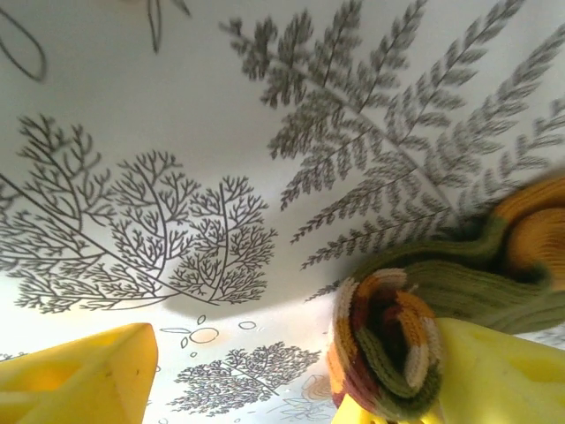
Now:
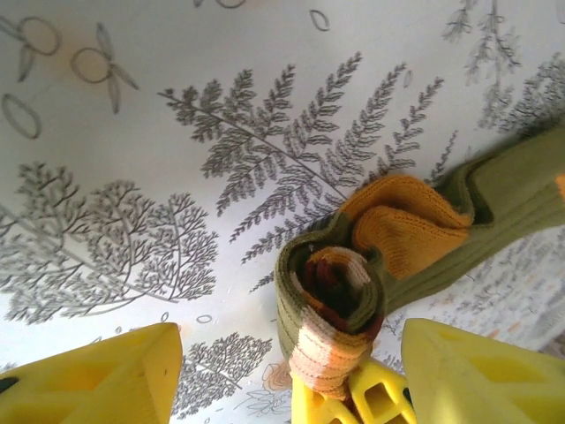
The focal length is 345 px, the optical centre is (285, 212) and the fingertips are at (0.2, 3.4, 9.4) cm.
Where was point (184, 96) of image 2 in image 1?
[257, 34]
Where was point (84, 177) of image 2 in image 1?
[108, 143]
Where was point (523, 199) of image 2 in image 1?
out of view
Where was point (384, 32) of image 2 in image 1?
out of view
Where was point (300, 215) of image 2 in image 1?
[385, 217]
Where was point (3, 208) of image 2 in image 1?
[3, 175]
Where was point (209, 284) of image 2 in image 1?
[258, 289]
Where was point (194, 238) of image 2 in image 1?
[247, 234]
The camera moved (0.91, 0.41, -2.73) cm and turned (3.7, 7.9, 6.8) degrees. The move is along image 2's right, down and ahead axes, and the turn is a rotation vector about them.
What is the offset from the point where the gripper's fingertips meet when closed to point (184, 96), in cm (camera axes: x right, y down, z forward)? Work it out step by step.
Match in image 1: (257, 34)
Lens distortion: small
With the camera's turn undone = (257, 34) rotated by (-3.7, -7.9, -6.8) degrees = (190, 65)
Shift in y = 65 − 96 = -31 px
Pixels from centre = 65 − 212 = -147 px
Depth = (focal length × move down − pixels from centre × move ahead) ÷ shift = (345 × 0.41 − (-147) × (-2.73)) ÷ (-31) = (141.45 − 401.31) ÷ (-31) = -259.86 ÷ (-31) = 8.4 cm
Right of the camera = (x − centre x) × depth ÷ focal length = (184 − 285) × 8.4 ÷ 345 = -2.5 cm
Down from the camera = (y − centre y) × depth ÷ focal length = (96 − 212) × 8.4 ÷ 345 = -2.8 cm
Offset = (right, down, depth) − fingertips = (-2.5, -2.8, 8.4) − (0.2, 3.4, 9.4) = (-2.7, -6.2, -1.0) cm
Would the fingertips close on that exact spot? no
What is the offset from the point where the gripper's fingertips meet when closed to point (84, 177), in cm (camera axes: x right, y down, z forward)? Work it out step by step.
Match in image 1: (108, 143)
Lens distortion: small
With the camera's turn undone = (108, 143) rotated by (-3.7, -7.9, -6.8) degrees = (39, 187)
Shift in x = 39 − 84 = -45 px
Pixels from centre = 39 − 285 = -246 px
Depth = (focal length × move right − pixels from centre × move ahead) ÷ shift = (345 × 0.91 − (-246) × (-2.73)) ÷ (-45) = (313.95 − 671.58) ÷ (-45) = -357.63 ÷ (-45) = 7.9 cm
Right of the camera = (x − centre x) × depth ÷ focal length = (84 − 285) × 7.9 ÷ 345 = -4.6 cm
Down from the camera = (y − centre y) × depth ÷ focal length = (177 − 212) × 7.9 ÷ 345 = -0.8 cm
Offset = (right, down, depth) − fingertips = (-4.6, -0.8, 7.9) − (0.2, 3.4, 9.4) = (-4.8, -4.2, -1.5) cm
Would the fingertips close on that exact spot? no
